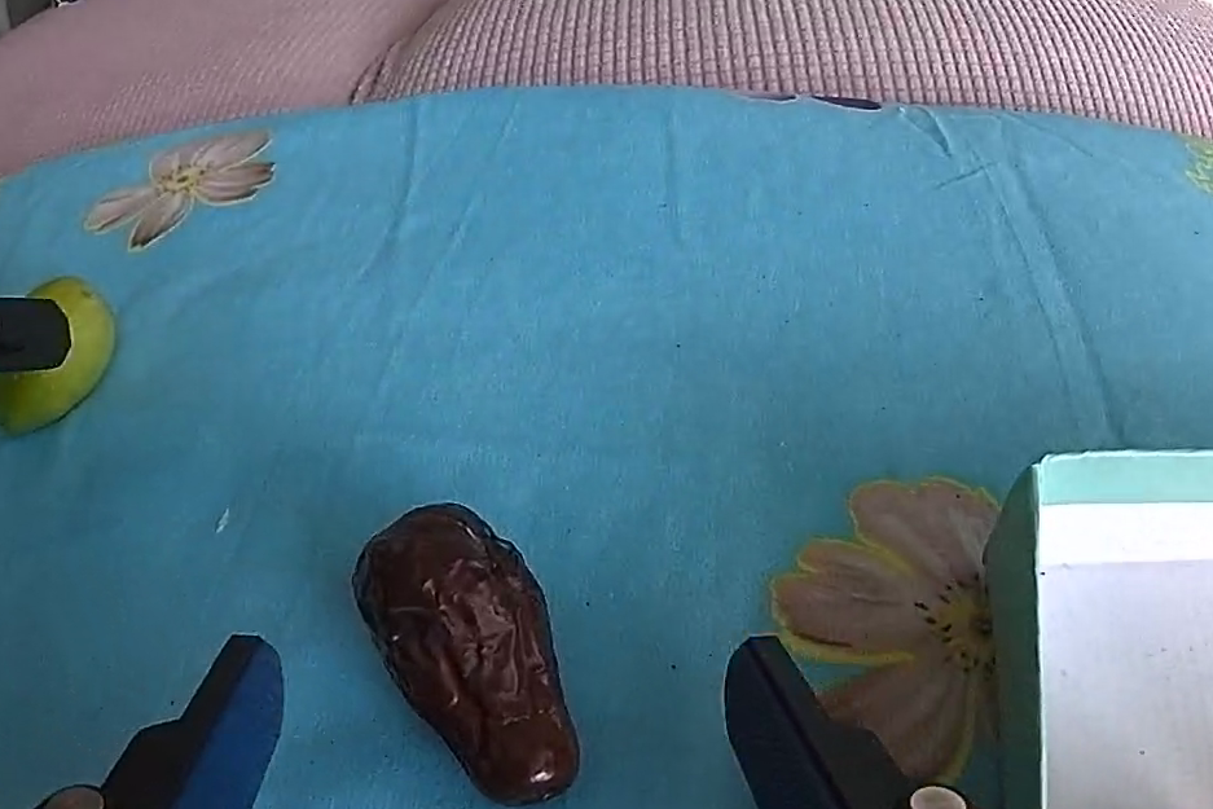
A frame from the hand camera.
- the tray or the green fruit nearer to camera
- The tray.
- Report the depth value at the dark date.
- 0.125 m.
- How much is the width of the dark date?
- 0.028 m.
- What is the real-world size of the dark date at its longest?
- 0.054 m.
